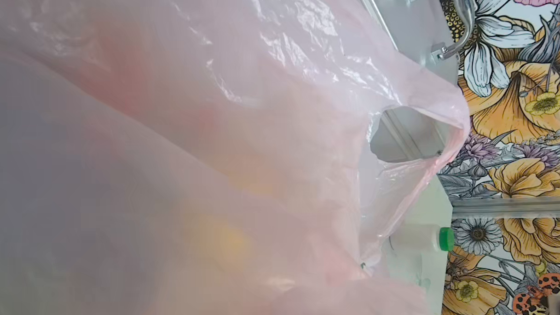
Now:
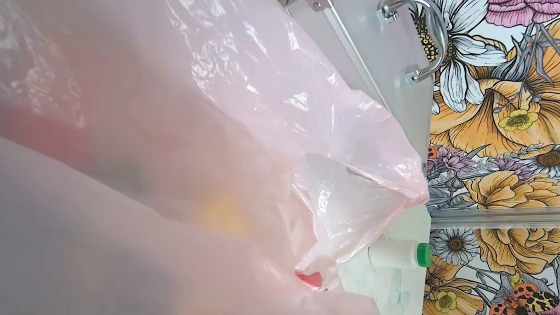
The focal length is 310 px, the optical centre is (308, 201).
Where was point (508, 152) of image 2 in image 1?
[535, 137]
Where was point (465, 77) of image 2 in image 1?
[490, 60]
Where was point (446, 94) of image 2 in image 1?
[470, 78]
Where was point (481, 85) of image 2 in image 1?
[507, 68]
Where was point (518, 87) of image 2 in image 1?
[547, 69]
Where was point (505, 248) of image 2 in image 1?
[529, 238]
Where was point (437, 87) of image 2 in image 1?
[461, 71]
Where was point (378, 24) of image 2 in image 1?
[404, 1]
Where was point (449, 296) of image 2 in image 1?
[471, 286]
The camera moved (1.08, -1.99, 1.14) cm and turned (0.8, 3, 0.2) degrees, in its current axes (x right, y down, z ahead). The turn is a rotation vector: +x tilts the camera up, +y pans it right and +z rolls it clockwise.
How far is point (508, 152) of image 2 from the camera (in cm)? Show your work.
Match in image 1: (535, 137)
Lens distortion: small
Without the rotation = (535, 137) rotated by (-0.8, -3, -0.2) degrees = (510, 143)
Shift in y = 143 - 152 = -9 px, too small to triangulate
Estimated depth ≈ 72.5 cm
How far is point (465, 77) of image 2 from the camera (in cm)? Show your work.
Match in image 1: (490, 60)
Lens distortion: small, but non-square pixels can throw off triangulation
Estimated depth ≈ 59.6 cm
